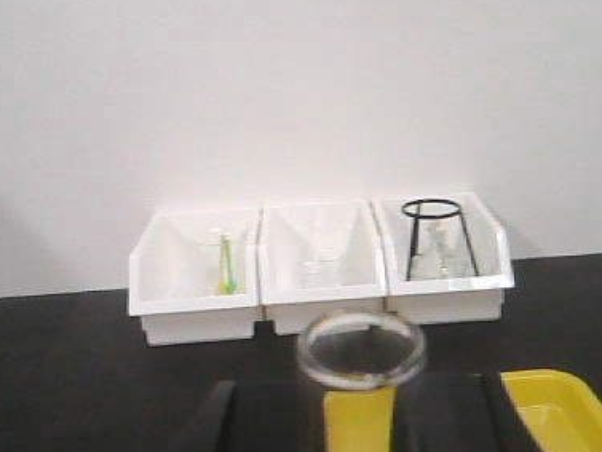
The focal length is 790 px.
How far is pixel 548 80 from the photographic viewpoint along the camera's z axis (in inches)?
43.26

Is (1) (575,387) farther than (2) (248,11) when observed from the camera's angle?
No

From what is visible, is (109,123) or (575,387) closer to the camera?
(575,387)

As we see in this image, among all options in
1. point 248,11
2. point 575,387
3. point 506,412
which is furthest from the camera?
point 248,11

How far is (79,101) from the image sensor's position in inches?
43.10

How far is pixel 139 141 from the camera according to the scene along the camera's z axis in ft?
3.65

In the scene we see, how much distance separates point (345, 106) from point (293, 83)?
0.261 ft

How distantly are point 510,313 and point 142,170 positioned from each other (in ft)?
1.78

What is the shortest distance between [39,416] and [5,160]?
1.375ft

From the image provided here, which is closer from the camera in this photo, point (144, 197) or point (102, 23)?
point (102, 23)

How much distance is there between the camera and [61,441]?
2.610 ft

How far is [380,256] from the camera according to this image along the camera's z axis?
3.159 ft

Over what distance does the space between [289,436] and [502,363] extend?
0.82m

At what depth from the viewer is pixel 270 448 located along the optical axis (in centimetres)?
9.9

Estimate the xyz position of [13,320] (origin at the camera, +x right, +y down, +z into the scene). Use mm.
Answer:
(-385, 127, 1092)

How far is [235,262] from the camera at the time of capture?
1.06 m

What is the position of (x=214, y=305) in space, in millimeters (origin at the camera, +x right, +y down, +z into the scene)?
(-102, 95, 943)

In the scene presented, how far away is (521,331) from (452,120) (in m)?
0.33

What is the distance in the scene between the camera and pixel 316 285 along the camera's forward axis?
3.646 ft

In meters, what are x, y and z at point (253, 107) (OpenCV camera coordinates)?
(-0.066, -0.164, 1.102)

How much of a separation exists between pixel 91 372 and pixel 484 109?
63.0 centimetres

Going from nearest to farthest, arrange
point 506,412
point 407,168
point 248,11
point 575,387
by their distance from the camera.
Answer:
point 506,412, point 575,387, point 248,11, point 407,168

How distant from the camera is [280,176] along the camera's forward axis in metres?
1.13
